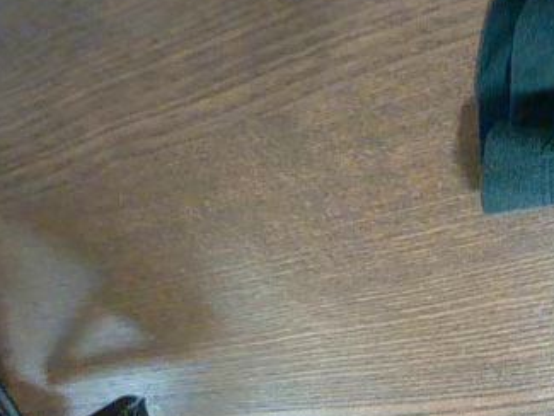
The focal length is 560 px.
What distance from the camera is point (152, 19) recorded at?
0.801 feet

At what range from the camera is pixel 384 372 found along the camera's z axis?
0.243m

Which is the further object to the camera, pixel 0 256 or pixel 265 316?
pixel 0 256

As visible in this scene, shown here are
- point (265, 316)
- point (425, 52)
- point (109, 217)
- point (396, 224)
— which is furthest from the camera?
point (109, 217)

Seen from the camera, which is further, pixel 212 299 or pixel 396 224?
pixel 212 299

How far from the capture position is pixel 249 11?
225 millimetres

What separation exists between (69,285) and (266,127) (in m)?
0.146

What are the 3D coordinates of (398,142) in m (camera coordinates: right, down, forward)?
(0.048, -0.026, 0.213)

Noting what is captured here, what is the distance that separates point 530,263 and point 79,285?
0.735 ft

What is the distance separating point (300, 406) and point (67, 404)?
5.80 inches

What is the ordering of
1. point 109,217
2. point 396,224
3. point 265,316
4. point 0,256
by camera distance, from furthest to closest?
point 0,256, point 109,217, point 265,316, point 396,224

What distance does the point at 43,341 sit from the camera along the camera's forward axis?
32.8cm

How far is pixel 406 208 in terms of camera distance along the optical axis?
218 millimetres

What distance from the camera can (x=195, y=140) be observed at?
251mm

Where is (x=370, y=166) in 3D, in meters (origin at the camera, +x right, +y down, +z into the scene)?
(0.038, -0.017, 0.220)

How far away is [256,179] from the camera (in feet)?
0.800

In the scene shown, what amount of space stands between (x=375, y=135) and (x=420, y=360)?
0.100 meters

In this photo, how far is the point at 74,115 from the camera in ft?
0.903

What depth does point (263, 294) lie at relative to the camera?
0.258 meters

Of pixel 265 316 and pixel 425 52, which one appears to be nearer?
pixel 425 52

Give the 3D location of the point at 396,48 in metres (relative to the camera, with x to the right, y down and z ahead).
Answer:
(0.045, -0.059, 0.204)

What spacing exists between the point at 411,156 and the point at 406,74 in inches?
1.23

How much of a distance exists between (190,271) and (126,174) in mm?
54
